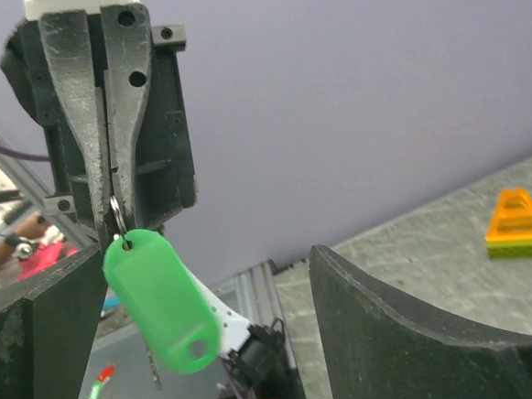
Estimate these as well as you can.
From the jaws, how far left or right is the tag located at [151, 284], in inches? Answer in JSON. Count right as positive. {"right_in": -0.6}
